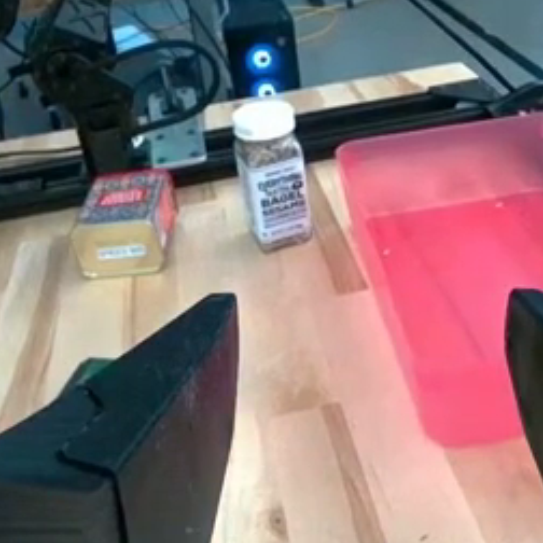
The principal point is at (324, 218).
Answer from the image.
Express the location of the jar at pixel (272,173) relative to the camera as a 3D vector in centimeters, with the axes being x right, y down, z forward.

(-3.8, -3.3, 52.3)

